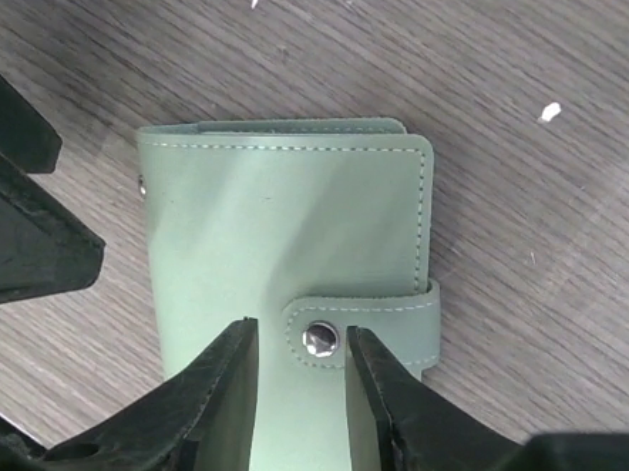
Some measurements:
What forward advance puts the fingertips level with the card holder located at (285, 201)? 0.030 m in the pointing direction.
Tell me the sideways offset of the card holder relative to the end effector. Probably 0.003 m left.
